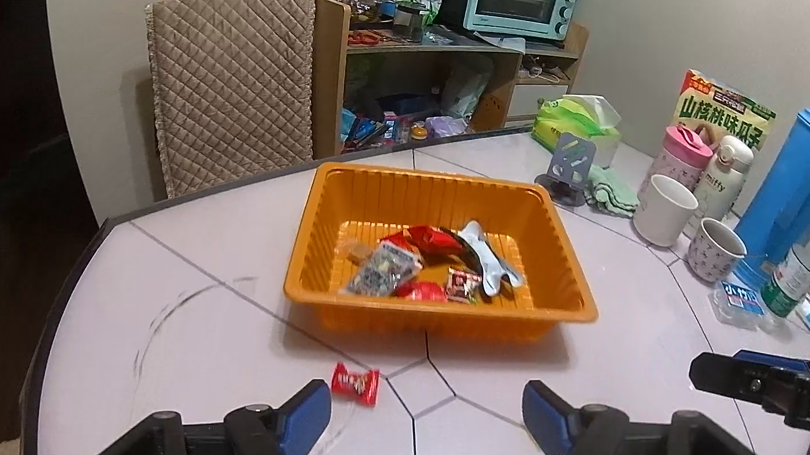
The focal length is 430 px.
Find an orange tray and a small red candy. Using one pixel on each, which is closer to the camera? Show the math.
Orange tray: pixel (364, 202), depth ≈ 49.4 cm
Small red candy: pixel (360, 387), depth ≈ 34.1 cm
Compare the depths: 34.1 < 49.4
Closer: small red candy
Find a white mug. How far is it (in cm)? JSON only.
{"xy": [667, 205], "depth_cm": 53.2}
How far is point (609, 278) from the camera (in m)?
0.51
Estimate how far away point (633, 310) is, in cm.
48.2
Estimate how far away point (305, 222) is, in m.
0.39
